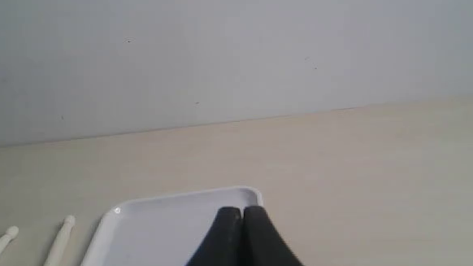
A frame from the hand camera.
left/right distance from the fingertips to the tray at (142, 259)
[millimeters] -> 98 mm left
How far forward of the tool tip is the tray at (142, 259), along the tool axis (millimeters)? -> 243 mm
